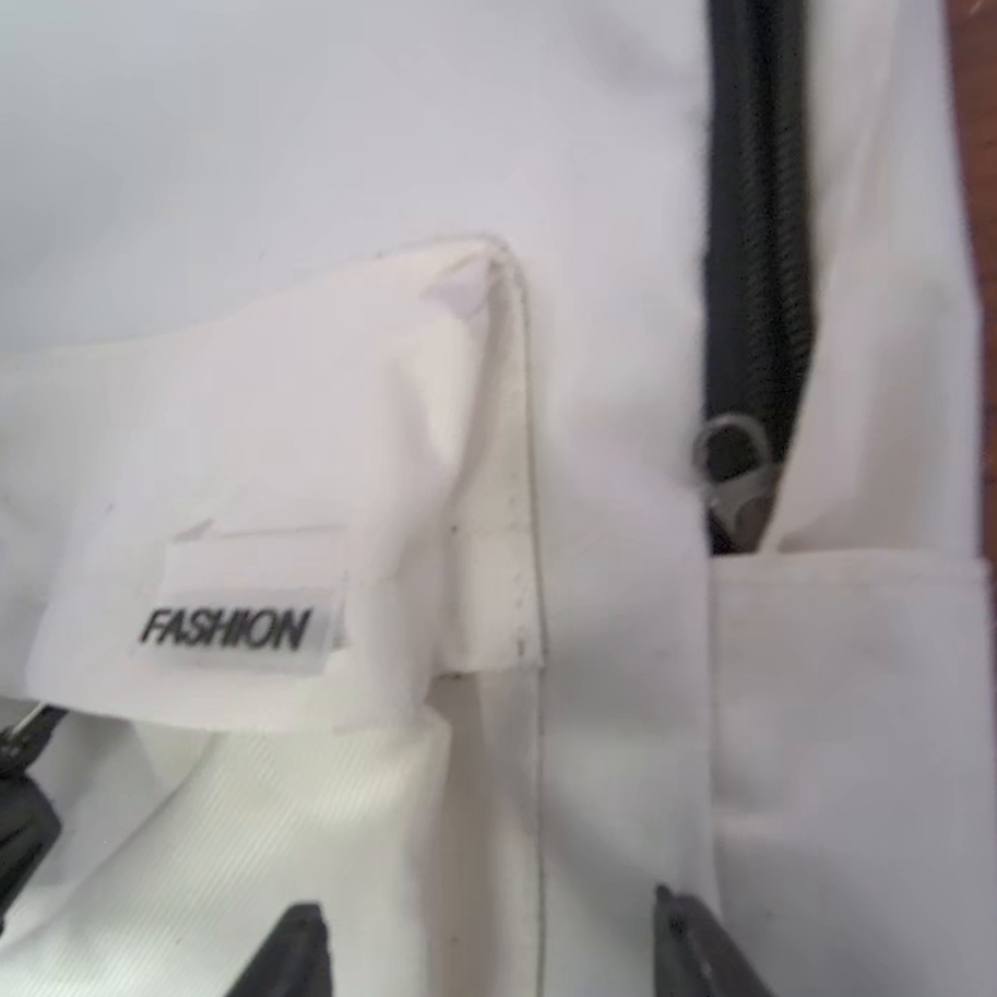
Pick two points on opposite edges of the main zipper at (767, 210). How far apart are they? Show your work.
True size ≈ 1.4 cm
Edge pixels: (708, 210), (810, 211)
Size in pixels = √((810 - 708)² + (211 - 210)²) = 102 px
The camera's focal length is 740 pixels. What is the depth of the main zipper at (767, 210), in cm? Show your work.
Depth = focal length · true size / size in pixels = 740 · 1.4 / 102 = 10.2 cm
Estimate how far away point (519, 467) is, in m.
0.12
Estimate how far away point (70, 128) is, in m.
0.17
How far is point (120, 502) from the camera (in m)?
0.15
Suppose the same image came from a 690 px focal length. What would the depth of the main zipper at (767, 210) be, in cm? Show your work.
Depth = focal length · true size / size in pixels = 690 · 1.4 / 102 = 9.5 cm
